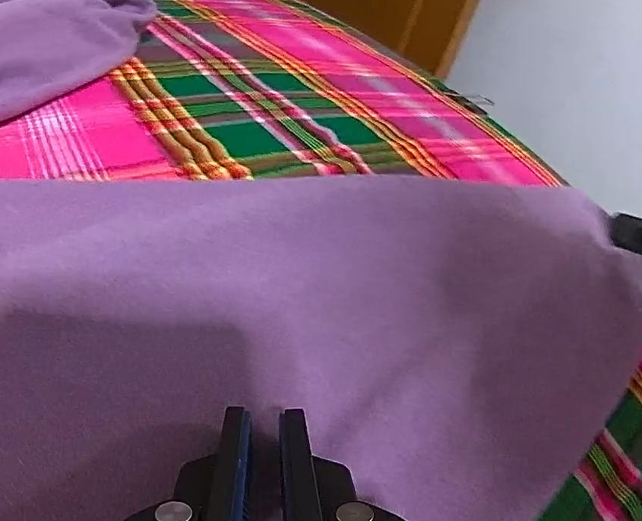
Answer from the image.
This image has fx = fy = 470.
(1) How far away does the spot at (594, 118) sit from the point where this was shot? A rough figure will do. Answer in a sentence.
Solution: Looking through the camera, the spot at (594, 118) is about 96 centimetres away.
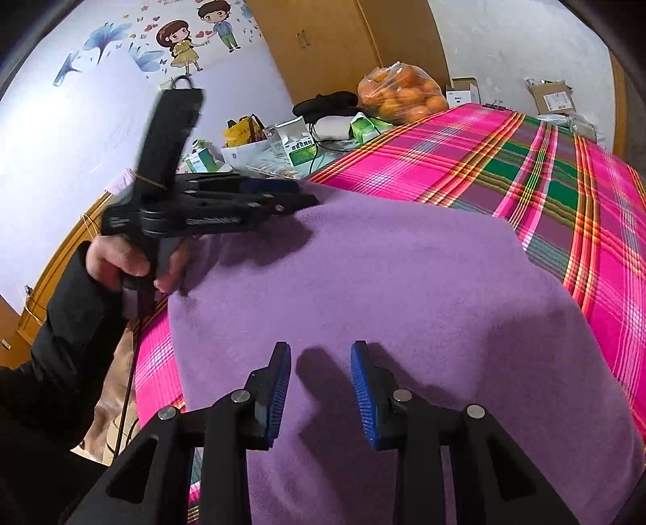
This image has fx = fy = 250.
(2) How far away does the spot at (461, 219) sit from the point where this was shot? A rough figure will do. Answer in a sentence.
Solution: Looking through the camera, the spot at (461, 219) is about 15 centimetres away.
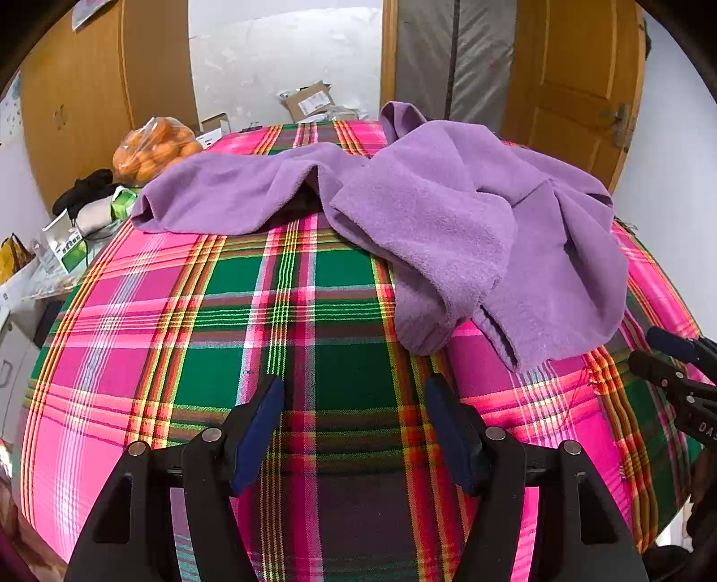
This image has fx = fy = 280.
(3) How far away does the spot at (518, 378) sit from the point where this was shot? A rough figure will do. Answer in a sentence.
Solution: Looking through the camera, the spot at (518, 378) is about 13 centimetres away.
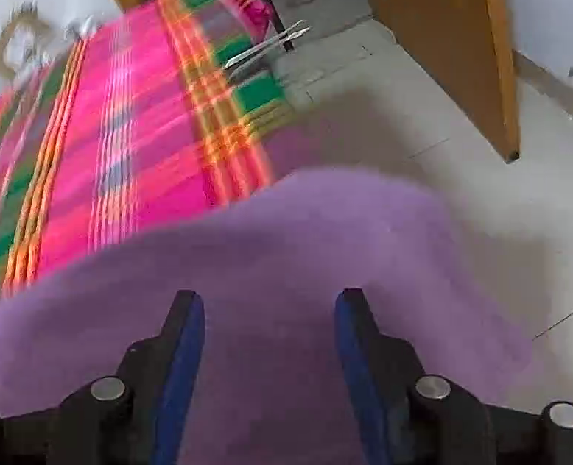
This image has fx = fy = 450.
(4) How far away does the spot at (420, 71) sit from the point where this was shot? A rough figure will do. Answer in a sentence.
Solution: Looking through the camera, the spot at (420, 71) is about 142 centimetres away.
